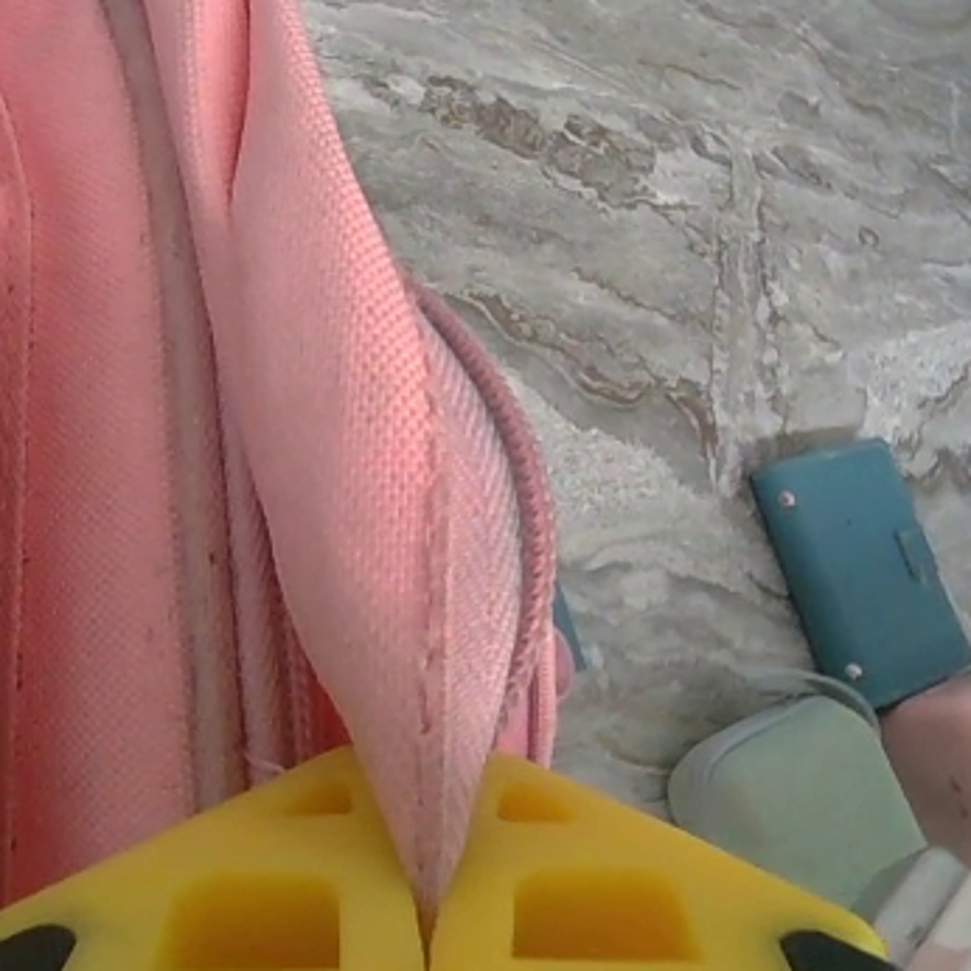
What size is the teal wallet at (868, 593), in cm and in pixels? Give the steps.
Physical span ≈ 10.5 cm
Endpoints: (812, 451), (908, 694)
Span in the image = √((908 − 812)² + (694 − 451)²) = 261 px
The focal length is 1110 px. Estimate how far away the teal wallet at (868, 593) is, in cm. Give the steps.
Distance from the camera = focal length × physical span / span in the image = 1110 × 10.5 / 261 = 44.7 cm
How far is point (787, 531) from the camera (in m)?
0.452
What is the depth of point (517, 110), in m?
0.485
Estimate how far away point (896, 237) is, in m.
0.581
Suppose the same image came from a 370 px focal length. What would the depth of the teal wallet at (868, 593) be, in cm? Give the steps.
Distance from the camera = focal length × physical span / span in the image = 370 × 10.5 / 261 = 14.9 cm
